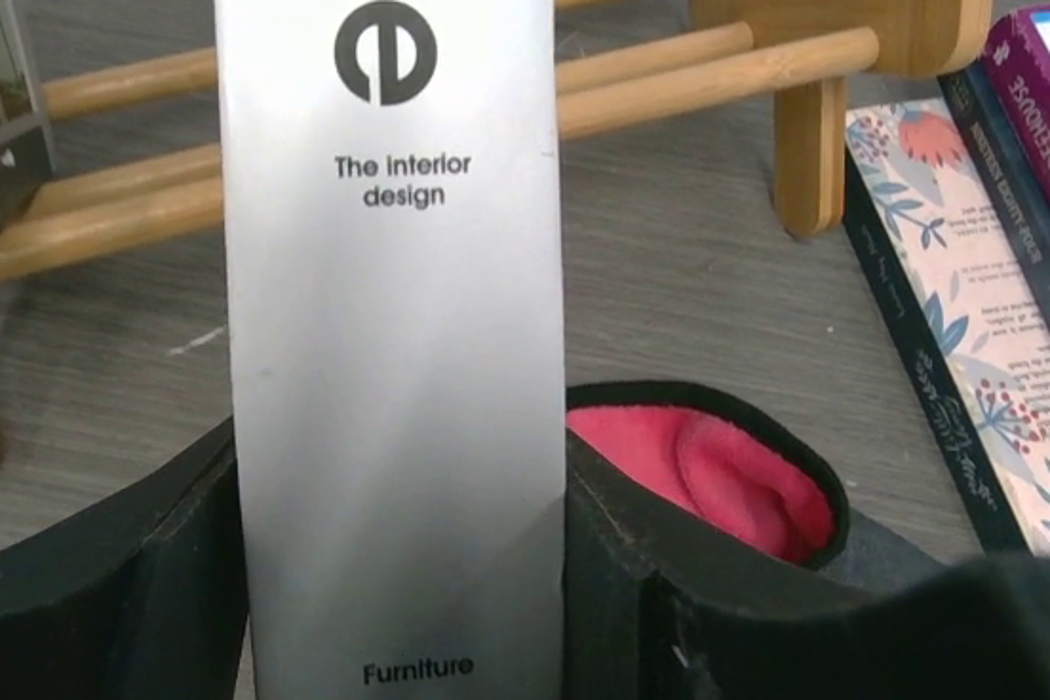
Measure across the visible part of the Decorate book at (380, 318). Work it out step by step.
True size ≈ 4.2 cm
Opposite edges: (229, 323), (562, 314)
Size in pixels = √((562 - 229)² + (323 - 314)²) = 333 px
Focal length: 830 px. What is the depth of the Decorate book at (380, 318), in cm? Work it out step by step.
Depth = focal length × true size / size in pixels = 830 × 4.2 / 333 = 10.5 cm
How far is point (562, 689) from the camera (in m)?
0.11
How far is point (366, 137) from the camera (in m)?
0.10
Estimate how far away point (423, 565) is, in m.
0.11
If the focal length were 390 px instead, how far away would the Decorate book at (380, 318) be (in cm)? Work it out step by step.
Depth = focal length × true size / size in pixels = 390 × 4.2 / 333 = 4.9 cm
